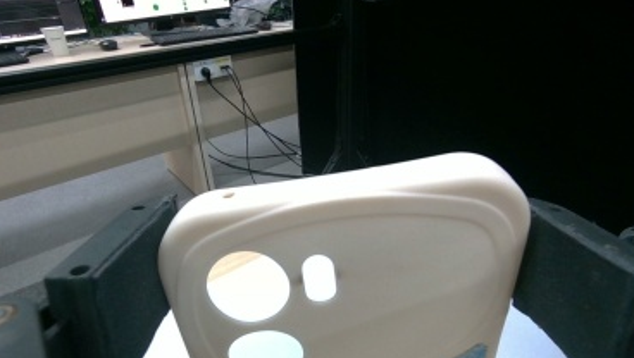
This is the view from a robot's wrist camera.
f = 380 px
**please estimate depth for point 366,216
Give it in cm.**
About 7.6 centimeters.

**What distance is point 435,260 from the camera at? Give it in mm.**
About 81 millimeters.

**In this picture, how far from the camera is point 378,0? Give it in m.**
Estimated at 1.186 meters.

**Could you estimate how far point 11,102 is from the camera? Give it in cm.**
Point 11,102 sits about 121.3 centimeters away.

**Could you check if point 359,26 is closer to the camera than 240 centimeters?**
yes

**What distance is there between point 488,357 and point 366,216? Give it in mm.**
Looks like 52 millimeters.

